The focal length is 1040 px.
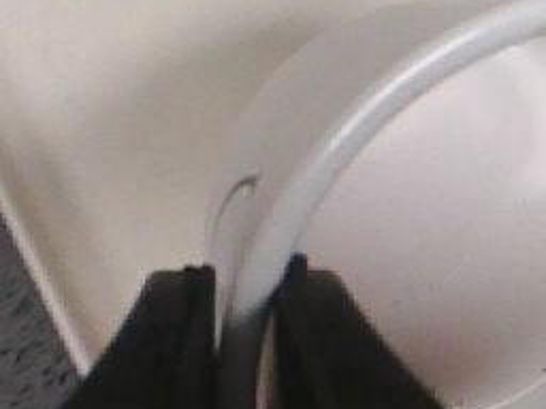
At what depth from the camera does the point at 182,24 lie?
280mm

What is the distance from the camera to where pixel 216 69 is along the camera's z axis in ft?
0.92

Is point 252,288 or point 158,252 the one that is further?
point 158,252

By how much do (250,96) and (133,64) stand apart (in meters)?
0.03

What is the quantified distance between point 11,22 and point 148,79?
4.0 cm

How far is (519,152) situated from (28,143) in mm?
137

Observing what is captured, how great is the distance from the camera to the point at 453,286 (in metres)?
0.20

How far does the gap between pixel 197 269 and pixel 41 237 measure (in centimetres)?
15.7

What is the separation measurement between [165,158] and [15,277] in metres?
0.05

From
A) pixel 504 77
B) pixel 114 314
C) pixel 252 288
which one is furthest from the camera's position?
pixel 114 314

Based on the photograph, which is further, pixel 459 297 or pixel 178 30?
pixel 178 30

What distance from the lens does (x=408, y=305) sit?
0.659ft

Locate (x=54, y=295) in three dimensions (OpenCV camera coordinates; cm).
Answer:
(-5.4, 2.2, 26.2)

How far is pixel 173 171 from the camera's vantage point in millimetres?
277

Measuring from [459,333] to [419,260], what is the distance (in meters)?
0.02

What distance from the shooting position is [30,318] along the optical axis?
275mm

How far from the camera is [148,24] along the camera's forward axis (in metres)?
0.28

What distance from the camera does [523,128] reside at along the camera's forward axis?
194 mm

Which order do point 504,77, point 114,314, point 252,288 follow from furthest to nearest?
1. point 114,314
2. point 504,77
3. point 252,288

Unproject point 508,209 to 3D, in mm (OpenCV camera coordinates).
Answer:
(44, 1, 198)

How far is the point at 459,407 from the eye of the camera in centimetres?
20.4

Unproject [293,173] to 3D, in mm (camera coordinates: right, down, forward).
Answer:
(2, -3, 110)

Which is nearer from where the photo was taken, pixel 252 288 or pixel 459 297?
pixel 252 288
